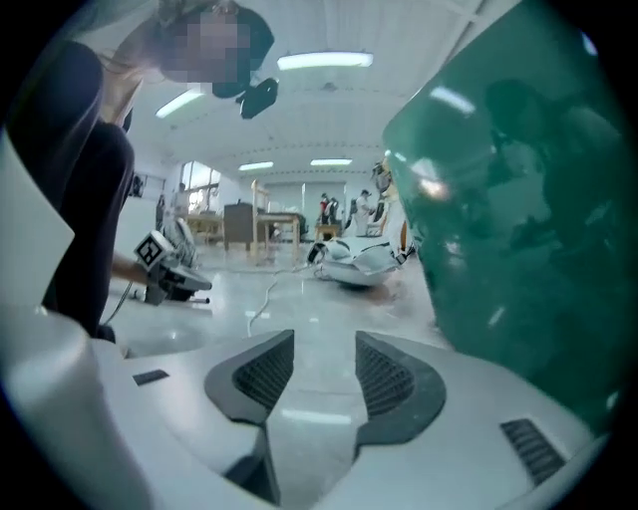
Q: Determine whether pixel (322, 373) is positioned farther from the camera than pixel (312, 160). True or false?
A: False.
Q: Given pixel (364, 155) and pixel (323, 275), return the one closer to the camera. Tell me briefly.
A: Closer: pixel (323, 275)
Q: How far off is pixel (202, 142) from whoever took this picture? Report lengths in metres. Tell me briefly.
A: Maybe 2.8 m.
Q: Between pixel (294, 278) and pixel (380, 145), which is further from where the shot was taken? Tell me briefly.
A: Looks like pixel (380, 145).
